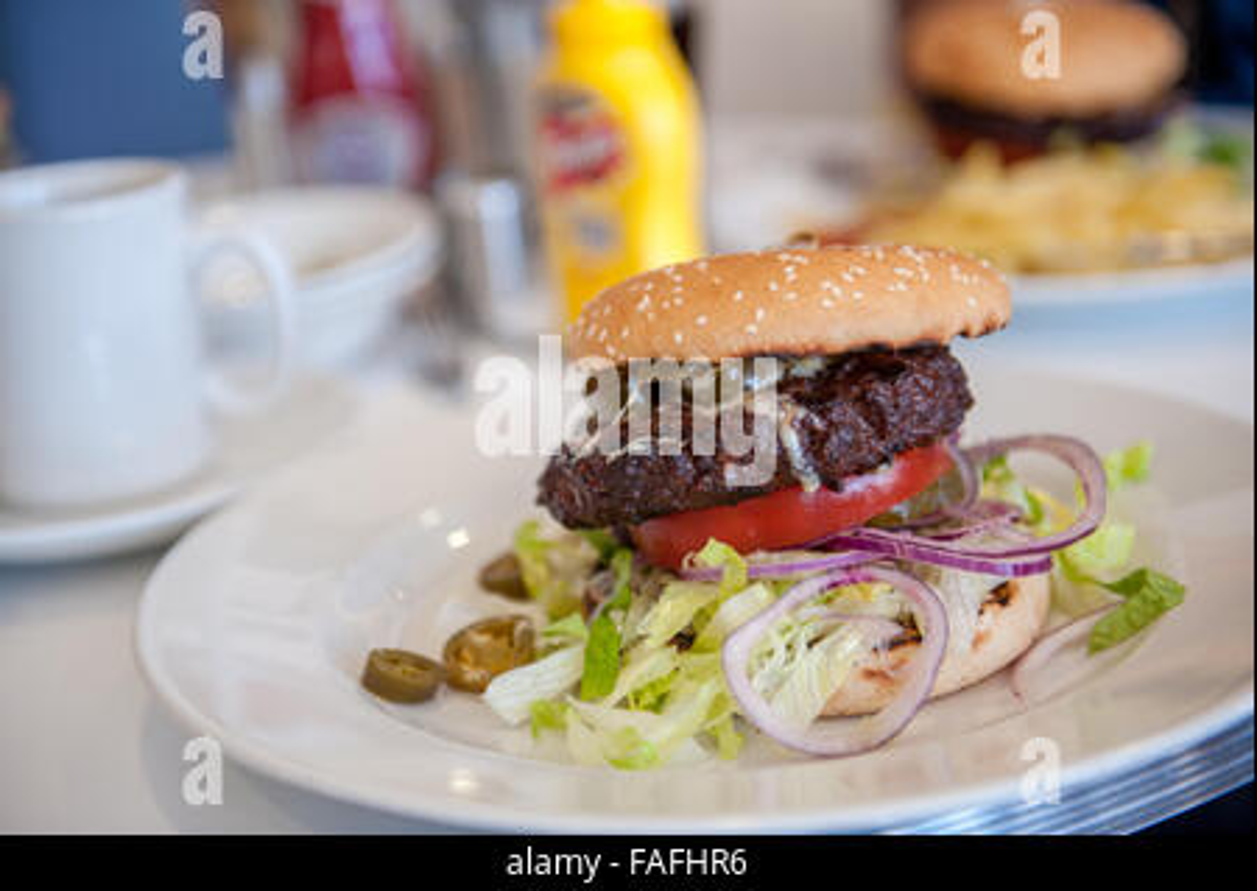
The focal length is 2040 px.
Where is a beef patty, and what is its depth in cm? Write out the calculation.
Position in the image: (822, 431)
Opposite edges: (548, 509), (967, 386)
Span in the image = sqrt((967 - 548)**2 + (509 - 386)**2) = 437 px
True span ~ 11.4 cm
Distance = focal length * true span / span in the image = 2040 * 11.4 / 437 = 53.2 cm
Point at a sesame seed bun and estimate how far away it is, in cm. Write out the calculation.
Position in the image: (791, 303)
Opposite edges: (574, 325), (1004, 291)
Span in the image = sqrt((1004 - 574)**2 + (325 - 291)**2) = 431 px
True span ~ 10.9 cm
Distance = focal length * true span / span in the image = 2040 * 10.9 / 431 = 51.6 cm
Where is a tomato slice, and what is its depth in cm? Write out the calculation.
Position in the image: (791, 512)
Opposite edges: (641, 551), (951, 465)
Span in the image = sqrt((951 - 641)**2 + (551 - 465)**2) = 322 px
True span ~ 8.5 cm
Distance = focal length * true span / span in the image = 2040 * 8.5 / 322 = 53.9 cm
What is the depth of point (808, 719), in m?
0.506
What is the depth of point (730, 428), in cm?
52.6
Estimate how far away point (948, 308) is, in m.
0.522
